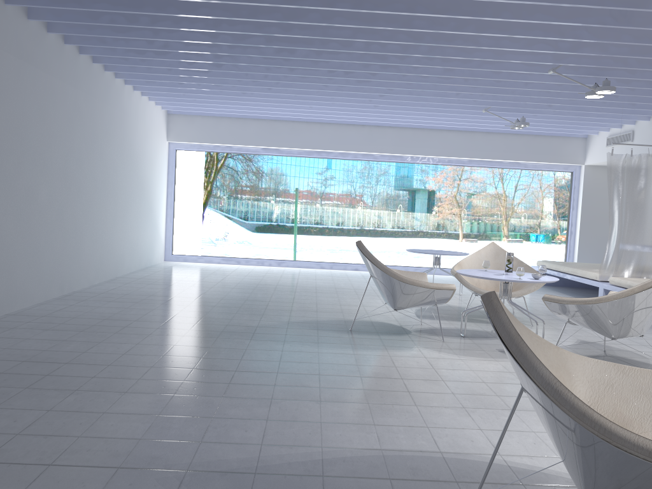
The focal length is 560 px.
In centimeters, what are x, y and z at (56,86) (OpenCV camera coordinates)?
(-254, -149, 533)

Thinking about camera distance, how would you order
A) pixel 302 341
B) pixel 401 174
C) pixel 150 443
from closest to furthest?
pixel 150 443 → pixel 302 341 → pixel 401 174

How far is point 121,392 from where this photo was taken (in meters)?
2.89

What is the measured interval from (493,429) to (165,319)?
3.03 m

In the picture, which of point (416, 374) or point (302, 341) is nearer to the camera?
point (416, 374)

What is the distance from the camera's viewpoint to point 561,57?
520 centimetres

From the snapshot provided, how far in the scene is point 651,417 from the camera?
6.25 feet

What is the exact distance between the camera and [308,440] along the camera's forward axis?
2408 millimetres

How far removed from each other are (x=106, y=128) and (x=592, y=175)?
7648 mm

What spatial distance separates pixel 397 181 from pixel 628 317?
7677 millimetres

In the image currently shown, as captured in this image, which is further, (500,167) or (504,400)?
(500,167)

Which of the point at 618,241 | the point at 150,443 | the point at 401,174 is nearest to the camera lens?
the point at 150,443

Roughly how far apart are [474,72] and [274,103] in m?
3.06

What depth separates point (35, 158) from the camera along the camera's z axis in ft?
16.4

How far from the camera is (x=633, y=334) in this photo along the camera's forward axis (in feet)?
12.9

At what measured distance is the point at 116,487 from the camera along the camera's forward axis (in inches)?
76.0

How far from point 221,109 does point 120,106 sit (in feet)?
6.97

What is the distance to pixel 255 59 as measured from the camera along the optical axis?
5824mm

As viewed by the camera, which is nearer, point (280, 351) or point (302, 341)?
point (280, 351)

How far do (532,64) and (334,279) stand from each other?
400 centimetres

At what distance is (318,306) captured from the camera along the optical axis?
5.83 metres

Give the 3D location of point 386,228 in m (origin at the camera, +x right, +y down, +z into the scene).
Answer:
(1.20, -0.31, 11.28)

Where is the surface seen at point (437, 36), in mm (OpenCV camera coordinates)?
(954, -1774, 4819)
